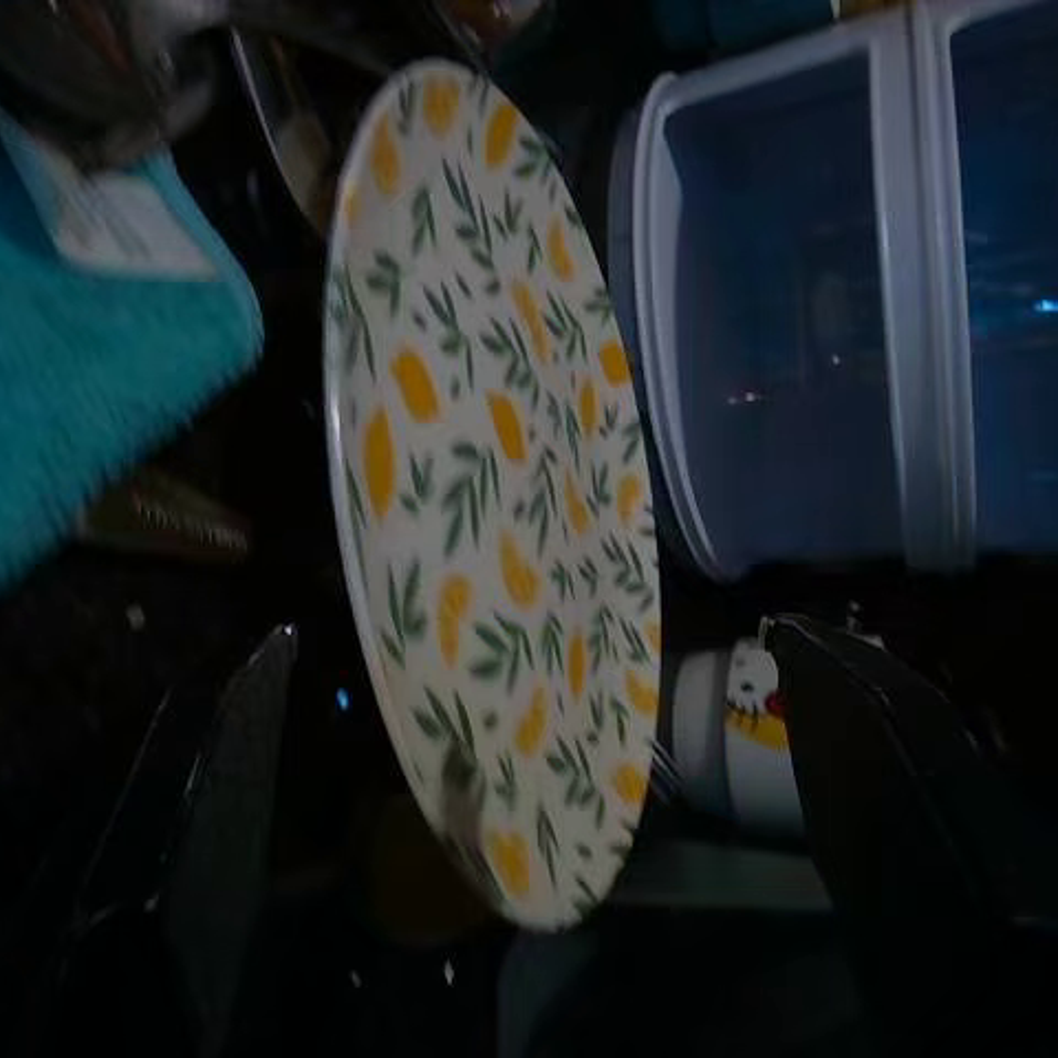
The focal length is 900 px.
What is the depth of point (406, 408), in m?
0.185
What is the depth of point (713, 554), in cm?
38.5
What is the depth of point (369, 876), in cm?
17.9
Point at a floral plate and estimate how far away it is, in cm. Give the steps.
Position in the image: (481, 505)
Endpoints: (429, 61), (553, 929)
Size in the image = sqrt((553 - 429)^2 + (929 - 61)^2) = 877 px
Actual size: about 19.0 cm
Depth = focal length * actual size / size in the image = 900 * 19.0 / 877 = 19.5 cm
